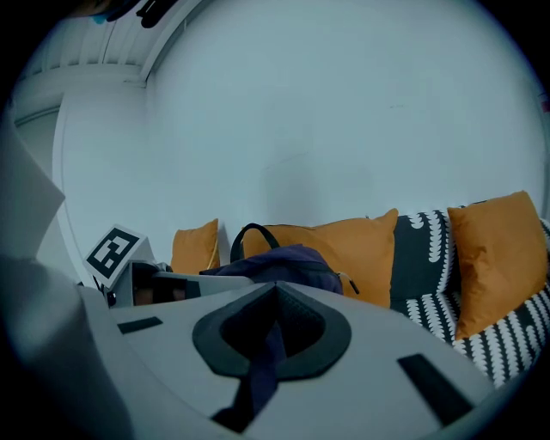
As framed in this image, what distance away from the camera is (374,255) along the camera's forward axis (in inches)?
9.74

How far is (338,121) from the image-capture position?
36.7cm

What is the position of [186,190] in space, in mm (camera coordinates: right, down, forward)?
(-672, -221, 864)

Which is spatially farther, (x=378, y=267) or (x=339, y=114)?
(x=339, y=114)

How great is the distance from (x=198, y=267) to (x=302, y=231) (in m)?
0.64

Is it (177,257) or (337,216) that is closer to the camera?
(337,216)

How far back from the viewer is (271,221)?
2.029ft

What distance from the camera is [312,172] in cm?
46.8

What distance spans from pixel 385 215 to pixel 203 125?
96.8cm

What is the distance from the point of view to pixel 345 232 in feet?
1.01

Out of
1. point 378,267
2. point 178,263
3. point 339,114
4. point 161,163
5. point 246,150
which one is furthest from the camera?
point 161,163

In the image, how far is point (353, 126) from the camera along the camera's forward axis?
351mm

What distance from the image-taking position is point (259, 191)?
600mm

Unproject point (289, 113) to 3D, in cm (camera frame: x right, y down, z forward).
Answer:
(5.4, -41.6, 42.8)

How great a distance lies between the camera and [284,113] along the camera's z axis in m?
0.43

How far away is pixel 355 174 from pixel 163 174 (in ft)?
4.88

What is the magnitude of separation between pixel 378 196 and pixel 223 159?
0.73 metres

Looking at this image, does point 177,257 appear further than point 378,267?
Yes

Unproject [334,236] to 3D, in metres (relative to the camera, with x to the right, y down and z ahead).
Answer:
(0.153, 0.045, 0.316)

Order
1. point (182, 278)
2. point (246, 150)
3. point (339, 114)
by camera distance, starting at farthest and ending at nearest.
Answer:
point (246, 150) > point (339, 114) > point (182, 278)

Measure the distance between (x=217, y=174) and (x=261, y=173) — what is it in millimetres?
297

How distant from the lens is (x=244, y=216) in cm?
69.2

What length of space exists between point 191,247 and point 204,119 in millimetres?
794
